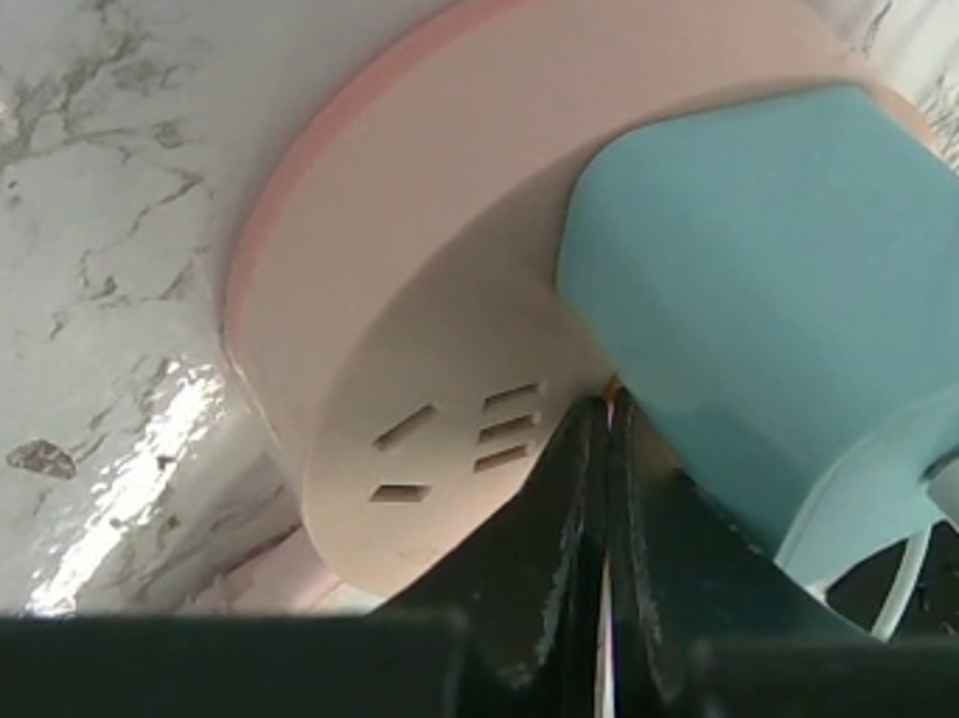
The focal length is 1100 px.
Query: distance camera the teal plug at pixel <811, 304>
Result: about 4 inches
